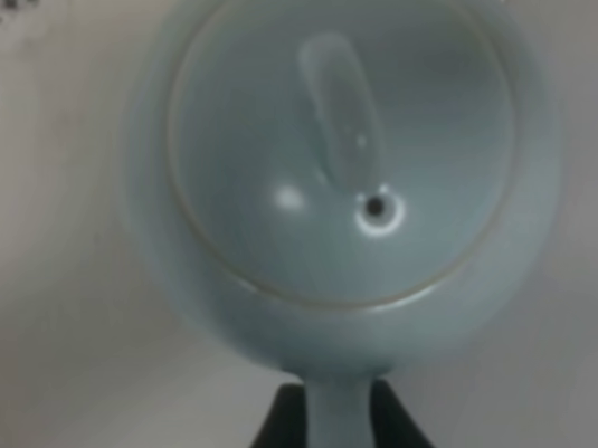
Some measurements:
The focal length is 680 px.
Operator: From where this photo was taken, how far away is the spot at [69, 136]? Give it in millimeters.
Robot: 190 millimeters.
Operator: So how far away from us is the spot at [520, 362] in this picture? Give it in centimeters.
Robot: 31.3 centimeters.
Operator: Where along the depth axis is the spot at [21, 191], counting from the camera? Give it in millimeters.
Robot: 188 millimeters.
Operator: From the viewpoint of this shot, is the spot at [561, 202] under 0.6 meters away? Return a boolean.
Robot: True
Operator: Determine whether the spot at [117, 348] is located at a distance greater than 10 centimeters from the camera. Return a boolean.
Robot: True
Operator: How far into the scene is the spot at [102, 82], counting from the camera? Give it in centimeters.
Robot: 18.9 centimeters.
